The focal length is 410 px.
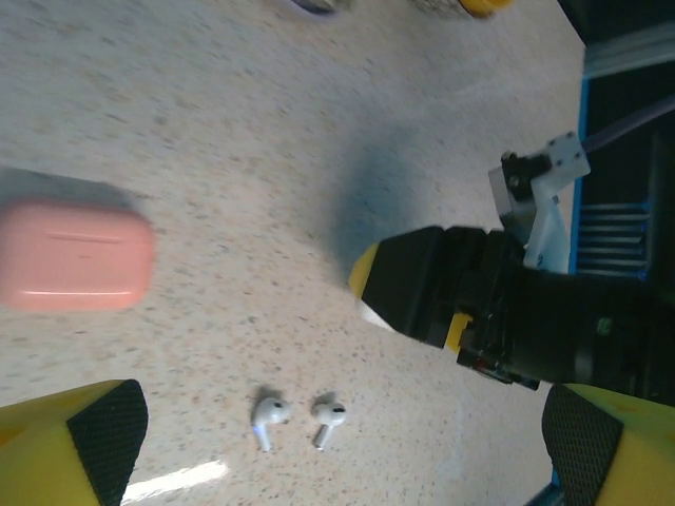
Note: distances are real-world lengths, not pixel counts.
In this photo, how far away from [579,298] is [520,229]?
0.07 m

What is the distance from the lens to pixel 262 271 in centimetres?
24.6

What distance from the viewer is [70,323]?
0.18 metres

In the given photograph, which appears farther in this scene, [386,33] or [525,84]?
[525,84]

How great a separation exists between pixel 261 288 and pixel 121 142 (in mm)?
107

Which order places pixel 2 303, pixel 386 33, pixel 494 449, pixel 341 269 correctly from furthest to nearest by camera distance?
pixel 494 449
pixel 386 33
pixel 341 269
pixel 2 303

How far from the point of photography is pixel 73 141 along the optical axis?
0.18 metres

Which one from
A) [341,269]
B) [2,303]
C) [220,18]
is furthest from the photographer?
[341,269]

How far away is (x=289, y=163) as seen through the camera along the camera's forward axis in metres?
0.26

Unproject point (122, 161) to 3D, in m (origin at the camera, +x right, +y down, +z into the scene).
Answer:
(-0.100, -0.042, 0.190)

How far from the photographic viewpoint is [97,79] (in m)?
0.18

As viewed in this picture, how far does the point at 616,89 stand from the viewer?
0.69 m

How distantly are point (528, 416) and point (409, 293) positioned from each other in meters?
0.46

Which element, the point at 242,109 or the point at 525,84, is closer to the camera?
the point at 242,109

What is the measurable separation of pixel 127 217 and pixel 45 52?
75mm

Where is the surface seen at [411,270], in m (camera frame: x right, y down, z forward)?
(0.038, 0.009, 0.211)

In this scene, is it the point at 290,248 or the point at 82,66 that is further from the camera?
the point at 290,248

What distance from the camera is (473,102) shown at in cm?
41.6

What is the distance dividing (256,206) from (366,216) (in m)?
0.10

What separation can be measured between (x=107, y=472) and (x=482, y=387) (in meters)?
0.44

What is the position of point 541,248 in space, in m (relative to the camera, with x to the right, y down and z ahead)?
(0.105, -0.002, 0.211)

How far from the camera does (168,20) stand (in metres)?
0.20

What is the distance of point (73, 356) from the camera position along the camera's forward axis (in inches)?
7.03
